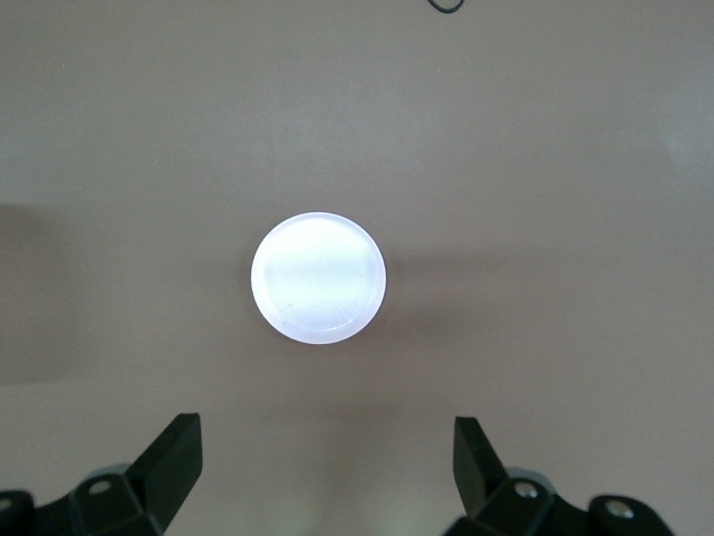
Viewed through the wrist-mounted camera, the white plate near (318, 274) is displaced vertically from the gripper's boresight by 0.2 cm up.
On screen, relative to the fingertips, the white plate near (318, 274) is higher.
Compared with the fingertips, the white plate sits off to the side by 4.3 cm to the left.
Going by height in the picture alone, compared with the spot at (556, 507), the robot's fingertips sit higher.
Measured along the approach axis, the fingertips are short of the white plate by 44.6 cm.
